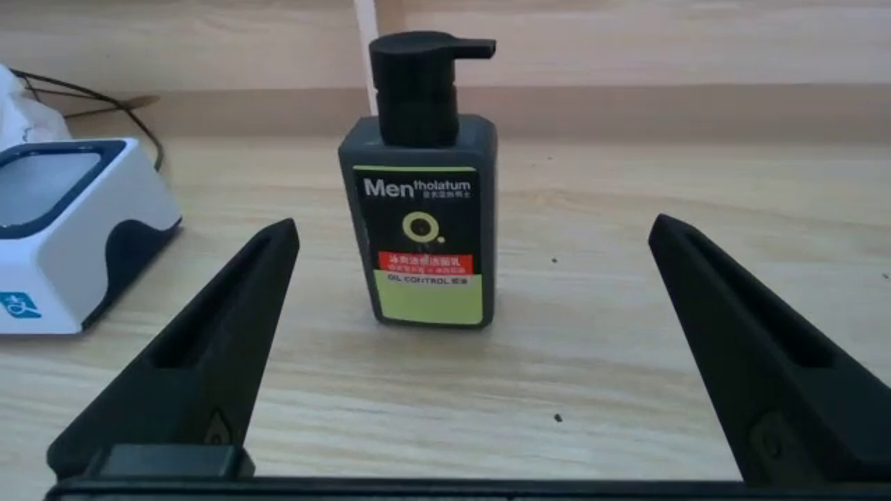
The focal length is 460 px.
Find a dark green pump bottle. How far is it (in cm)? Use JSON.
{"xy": [416, 209], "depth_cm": 19.9}
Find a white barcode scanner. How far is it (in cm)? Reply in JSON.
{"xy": [63, 238], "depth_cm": 24.4}
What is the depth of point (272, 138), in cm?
46.9
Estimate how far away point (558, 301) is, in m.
0.26
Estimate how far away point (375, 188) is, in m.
0.20
